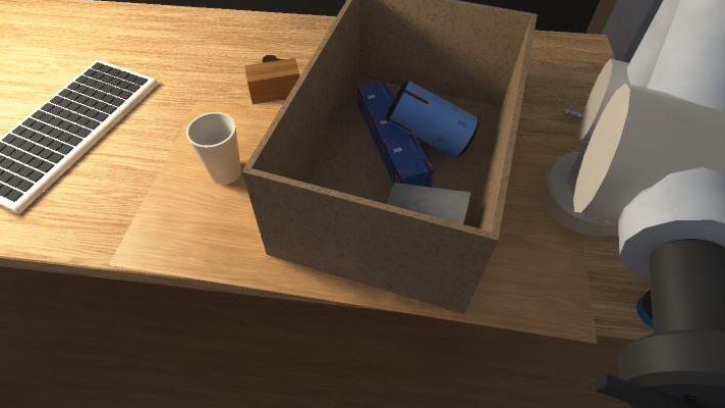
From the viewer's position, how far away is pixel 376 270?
22.13 inches

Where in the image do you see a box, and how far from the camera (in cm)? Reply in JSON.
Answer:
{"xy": [393, 139], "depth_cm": 68.8}

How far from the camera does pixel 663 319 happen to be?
10.43 inches

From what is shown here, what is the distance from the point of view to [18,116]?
76.6 cm

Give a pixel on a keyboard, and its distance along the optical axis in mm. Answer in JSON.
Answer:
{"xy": [54, 136], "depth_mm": 719}

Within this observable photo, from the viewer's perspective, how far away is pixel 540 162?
72.1 centimetres

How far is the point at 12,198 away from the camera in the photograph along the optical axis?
0.649m

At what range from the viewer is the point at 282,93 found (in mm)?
786

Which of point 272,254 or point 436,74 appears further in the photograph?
point 436,74

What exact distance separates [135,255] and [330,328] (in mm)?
897

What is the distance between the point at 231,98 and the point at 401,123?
309 mm

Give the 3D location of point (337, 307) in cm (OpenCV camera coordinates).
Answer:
(-7.8, 31.8, 147.8)

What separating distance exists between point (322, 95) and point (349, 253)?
0.234 metres

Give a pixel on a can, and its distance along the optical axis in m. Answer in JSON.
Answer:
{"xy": [432, 119], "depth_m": 0.661}

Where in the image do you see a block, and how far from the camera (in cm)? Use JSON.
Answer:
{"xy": [272, 80], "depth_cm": 75.9}

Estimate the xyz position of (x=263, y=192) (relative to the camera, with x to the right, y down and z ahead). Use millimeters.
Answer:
(-105, -13, 503)

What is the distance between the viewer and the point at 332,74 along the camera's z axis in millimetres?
672

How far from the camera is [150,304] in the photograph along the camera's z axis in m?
1.474

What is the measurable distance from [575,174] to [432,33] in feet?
0.962

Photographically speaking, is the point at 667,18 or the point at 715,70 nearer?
the point at 715,70
